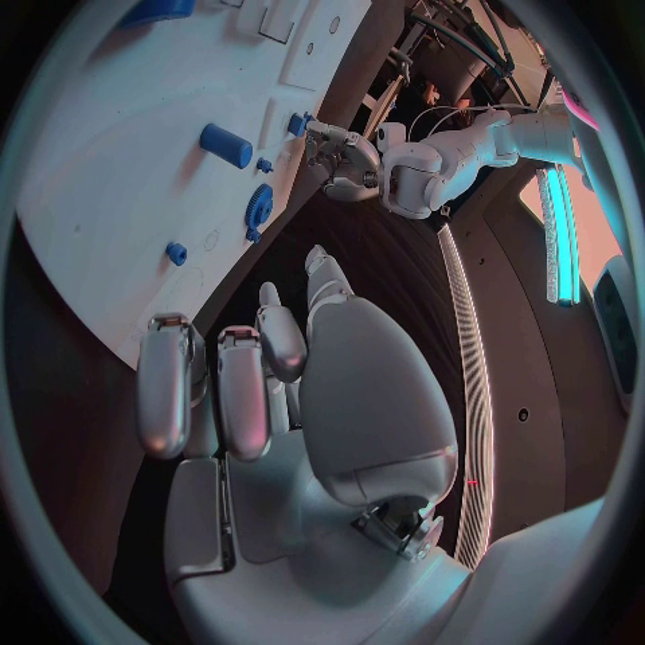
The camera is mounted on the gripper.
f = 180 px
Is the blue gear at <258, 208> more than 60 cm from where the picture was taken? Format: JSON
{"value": false}
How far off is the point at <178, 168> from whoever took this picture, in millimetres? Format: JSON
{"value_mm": 83}
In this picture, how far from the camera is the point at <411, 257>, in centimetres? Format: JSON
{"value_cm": 146.6}
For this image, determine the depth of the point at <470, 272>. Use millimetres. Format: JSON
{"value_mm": 1727}
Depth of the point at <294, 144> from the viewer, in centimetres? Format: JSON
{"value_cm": 24.7}
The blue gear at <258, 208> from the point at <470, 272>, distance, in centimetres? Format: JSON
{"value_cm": 249.8}
